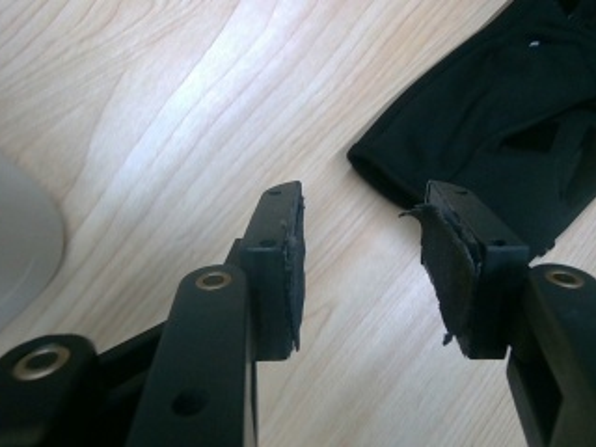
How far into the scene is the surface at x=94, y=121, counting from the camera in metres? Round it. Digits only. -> 0.18
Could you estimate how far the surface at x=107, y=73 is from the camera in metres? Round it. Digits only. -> 0.18
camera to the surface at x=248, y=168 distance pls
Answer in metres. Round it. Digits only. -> 0.18
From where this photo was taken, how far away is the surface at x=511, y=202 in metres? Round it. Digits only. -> 0.17
